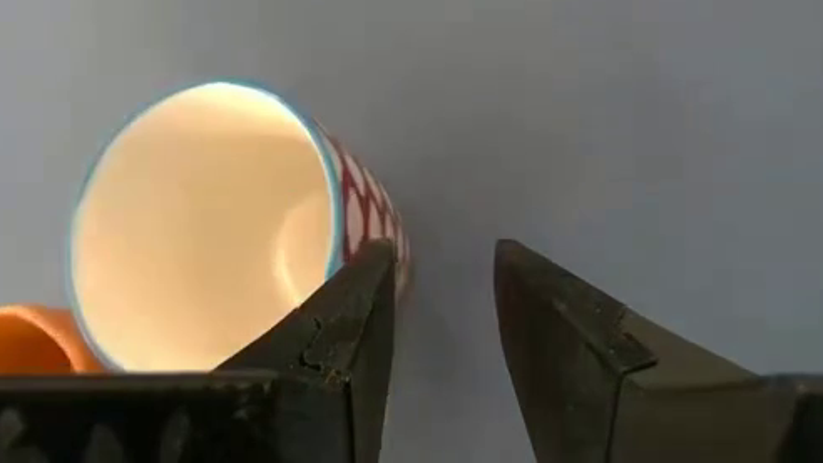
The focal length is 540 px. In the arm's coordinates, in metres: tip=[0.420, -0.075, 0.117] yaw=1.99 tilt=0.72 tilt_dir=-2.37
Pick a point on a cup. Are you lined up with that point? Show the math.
Cup: pixel (17, 338)
Where the gripper would land if lowered straight down: (510, 303)
Error right in the image ≈ -0.158 m
Error up in the image ≈ -0.013 m
Image right, in the arm's axes = (cos(yaw), sin(yaw)) = (cos(1.99), sin(1.99)) = (-0.407, 0.913)
Image up, in the arm's axes = (-sin(yaw), cos(yaw)) = (-0.913, -0.407)
Move = error right × image right + error up × image up = -0.158 × (-0.407, 0.913) + (-0.013) × (-0.913, -0.407) = (0.076, -0.139) m
Target = tip + move = (0.420, -0.075) + (0.076, -0.139) = (0.496, -0.214) m
Distance to move = √(0.076² + (-0.139)²) = 0.158 m
Lined up (within 0.02 m)? 0.158 ≥ 0.02, so no
